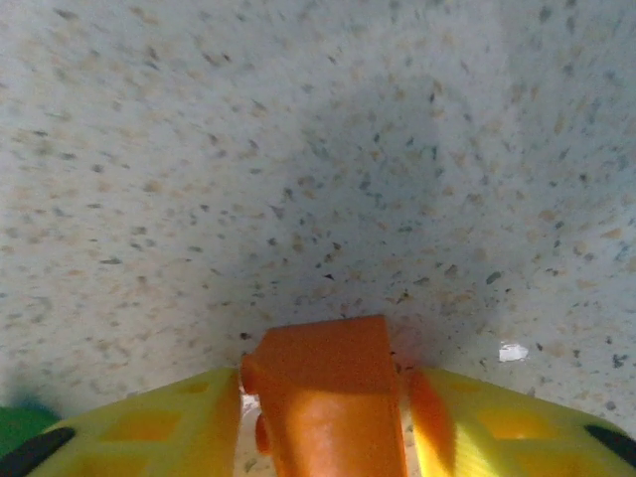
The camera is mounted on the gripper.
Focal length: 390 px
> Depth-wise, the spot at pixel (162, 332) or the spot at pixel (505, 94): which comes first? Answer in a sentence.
The spot at pixel (505, 94) is closer to the camera.
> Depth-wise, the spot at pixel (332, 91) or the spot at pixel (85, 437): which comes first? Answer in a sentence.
The spot at pixel (85, 437) is closer to the camera.
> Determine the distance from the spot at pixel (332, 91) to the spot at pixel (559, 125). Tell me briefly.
About 47 mm.
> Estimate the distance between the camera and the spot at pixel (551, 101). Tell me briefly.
Estimated at 78 mm.
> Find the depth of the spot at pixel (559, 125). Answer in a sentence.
It's 78 mm away.
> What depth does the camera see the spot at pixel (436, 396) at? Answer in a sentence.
I'd estimate 75 mm.
